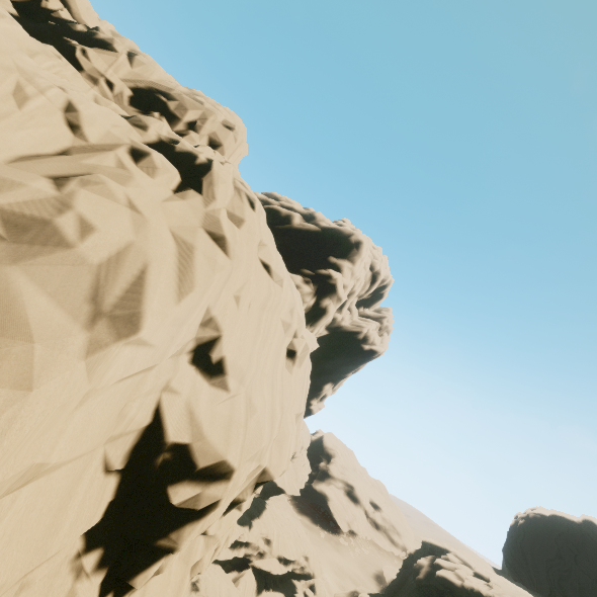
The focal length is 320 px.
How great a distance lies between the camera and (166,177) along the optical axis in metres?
11.0

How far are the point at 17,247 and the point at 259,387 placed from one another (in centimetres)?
787

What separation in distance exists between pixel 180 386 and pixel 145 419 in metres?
1.13

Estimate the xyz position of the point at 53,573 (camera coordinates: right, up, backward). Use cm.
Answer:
(-500, -560, -654)

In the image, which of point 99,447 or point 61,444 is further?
point 99,447

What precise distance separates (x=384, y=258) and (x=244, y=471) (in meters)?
36.5

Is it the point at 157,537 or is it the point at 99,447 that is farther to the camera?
the point at 157,537

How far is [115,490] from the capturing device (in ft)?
24.7

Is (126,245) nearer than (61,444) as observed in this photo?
No

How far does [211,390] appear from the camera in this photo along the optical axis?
373 inches

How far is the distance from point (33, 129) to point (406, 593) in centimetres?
6148

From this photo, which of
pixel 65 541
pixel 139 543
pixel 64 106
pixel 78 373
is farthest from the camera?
pixel 64 106

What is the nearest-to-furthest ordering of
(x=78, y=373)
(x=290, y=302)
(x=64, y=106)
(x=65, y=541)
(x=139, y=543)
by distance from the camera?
1. (x=78, y=373)
2. (x=65, y=541)
3. (x=139, y=543)
4. (x=64, y=106)
5. (x=290, y=302)

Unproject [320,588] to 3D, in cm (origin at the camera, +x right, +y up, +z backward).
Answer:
(379, -4946, -5447)

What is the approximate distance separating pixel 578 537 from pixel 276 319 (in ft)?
203

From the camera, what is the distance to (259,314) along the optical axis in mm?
11773

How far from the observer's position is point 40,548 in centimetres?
577

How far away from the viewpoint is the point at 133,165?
33.8ft

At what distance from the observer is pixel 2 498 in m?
4.78

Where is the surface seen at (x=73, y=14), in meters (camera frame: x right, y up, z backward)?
(-14.49, 18.31, -21.25)

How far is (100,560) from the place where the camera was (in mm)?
7335

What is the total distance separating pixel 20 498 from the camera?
5097 mm

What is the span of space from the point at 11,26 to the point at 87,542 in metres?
17.2
